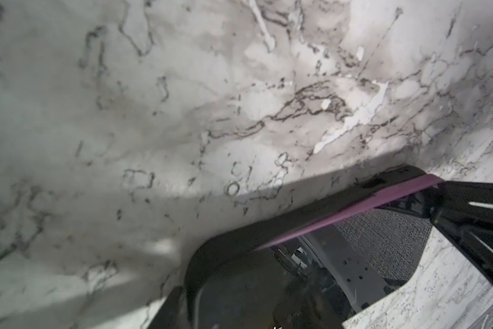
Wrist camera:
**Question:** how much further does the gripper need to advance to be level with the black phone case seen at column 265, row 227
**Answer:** About 23 mm.

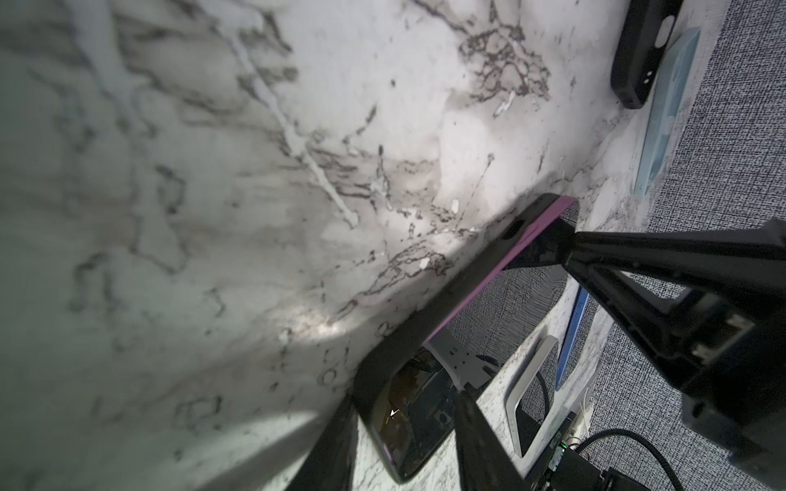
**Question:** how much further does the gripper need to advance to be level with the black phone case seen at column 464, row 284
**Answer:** About 35 mm.

